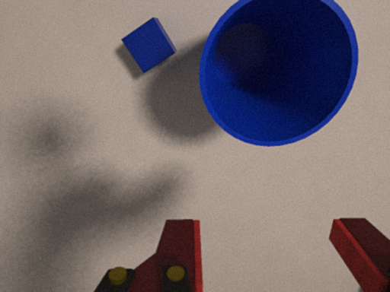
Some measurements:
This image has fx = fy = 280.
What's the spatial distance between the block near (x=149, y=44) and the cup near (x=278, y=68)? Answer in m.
0.102 m
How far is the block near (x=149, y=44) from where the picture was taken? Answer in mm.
205 mm
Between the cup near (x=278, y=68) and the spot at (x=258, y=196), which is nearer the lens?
The cup near (x=278, y=68)
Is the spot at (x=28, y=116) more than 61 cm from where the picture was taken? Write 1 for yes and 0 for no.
0
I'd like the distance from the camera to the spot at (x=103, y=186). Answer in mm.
287 mm
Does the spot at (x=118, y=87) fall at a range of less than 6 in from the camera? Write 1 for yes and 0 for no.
0
